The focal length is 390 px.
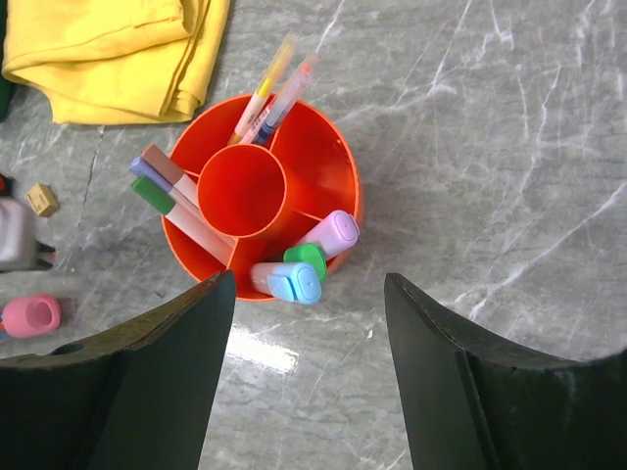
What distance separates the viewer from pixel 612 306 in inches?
11.71

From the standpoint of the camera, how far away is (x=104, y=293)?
1.338 feet

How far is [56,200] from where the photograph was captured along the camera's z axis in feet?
1.424

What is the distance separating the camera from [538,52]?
0.328 m

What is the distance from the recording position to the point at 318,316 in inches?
13.81

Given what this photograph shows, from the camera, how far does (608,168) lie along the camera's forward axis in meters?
0.307

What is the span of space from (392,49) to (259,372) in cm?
32.7

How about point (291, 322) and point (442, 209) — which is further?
point (291, 322)

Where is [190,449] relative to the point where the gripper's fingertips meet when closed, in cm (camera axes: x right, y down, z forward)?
(-2.9, 3.9, -4.9)

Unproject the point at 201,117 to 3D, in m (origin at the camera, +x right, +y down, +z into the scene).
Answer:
(-0.088, -0.085, 0.283)

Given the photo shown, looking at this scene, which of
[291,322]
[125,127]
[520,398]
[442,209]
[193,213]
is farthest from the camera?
[125,127]

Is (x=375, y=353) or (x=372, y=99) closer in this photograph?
(x=375, y=353)

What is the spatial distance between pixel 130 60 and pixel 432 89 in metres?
0.312

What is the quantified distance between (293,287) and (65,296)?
0.342 metres

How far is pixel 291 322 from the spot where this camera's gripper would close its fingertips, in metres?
0.218

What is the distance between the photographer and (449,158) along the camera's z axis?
13.27 inches

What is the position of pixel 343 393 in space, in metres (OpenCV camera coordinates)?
(0.020, 0.142, 0.339)

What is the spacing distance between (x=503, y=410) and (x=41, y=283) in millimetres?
508

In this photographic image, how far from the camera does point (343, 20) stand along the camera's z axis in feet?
1.221

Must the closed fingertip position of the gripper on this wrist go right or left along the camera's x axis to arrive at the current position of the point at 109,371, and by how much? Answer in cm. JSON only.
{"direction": "left", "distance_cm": 3.0}

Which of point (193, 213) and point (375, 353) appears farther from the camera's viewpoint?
point (375, 353)

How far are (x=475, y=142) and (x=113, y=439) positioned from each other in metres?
0.337

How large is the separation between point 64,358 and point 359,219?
0.232 meters

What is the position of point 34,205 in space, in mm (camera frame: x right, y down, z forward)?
(-321, -31, 428)

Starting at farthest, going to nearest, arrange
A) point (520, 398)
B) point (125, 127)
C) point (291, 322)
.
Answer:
point (125, 127)
point (291, 322)
point (520, 398)

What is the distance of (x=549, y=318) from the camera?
12.09 inches

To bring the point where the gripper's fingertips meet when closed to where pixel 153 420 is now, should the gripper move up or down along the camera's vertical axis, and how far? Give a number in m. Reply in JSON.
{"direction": "down", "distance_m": 0.021}
